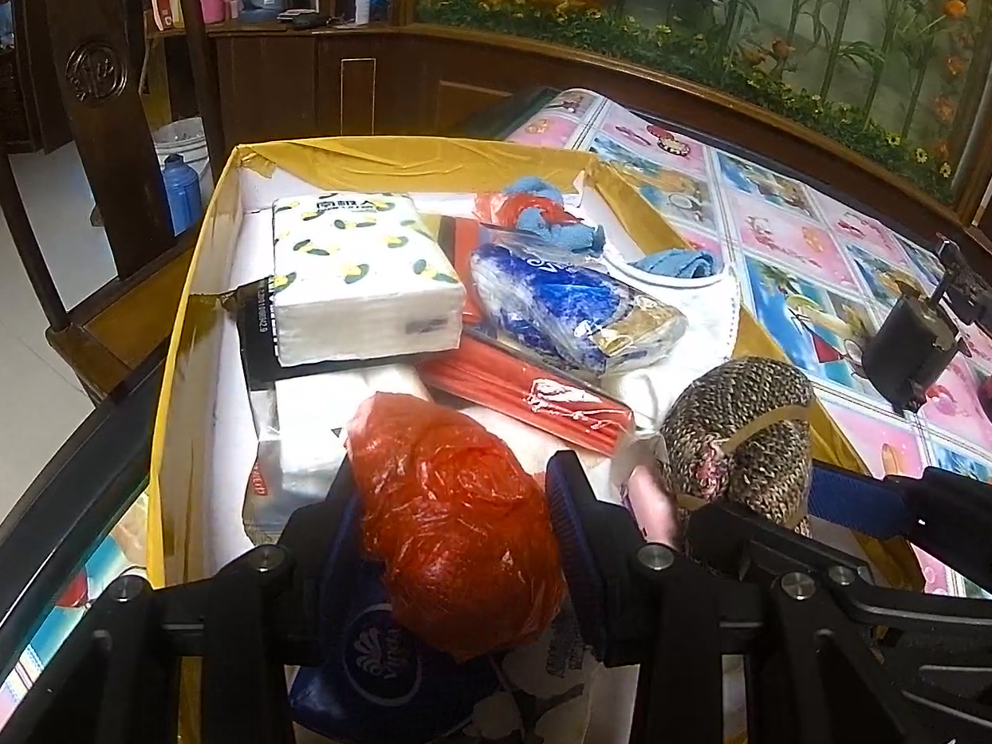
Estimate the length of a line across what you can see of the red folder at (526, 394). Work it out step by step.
True size ~ 1.8 cm
Endpoints: (516, 420), (539, 366)
Apparent size = sqrt((539 - 516)**2 + (420 - 366)**2) = 59 px
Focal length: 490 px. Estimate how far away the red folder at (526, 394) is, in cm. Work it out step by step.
Distance from the camera = focal length * true size / apparent size = 490 * 1.8 / 59 = 14.9 cm
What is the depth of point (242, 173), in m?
0.252
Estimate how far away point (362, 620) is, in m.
0.105
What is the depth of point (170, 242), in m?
0.697
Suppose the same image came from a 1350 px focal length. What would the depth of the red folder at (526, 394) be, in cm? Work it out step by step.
Distance from the camera = focal length * true size / apparent size = 1350 * 1.8 / 59 = 41.2 cm
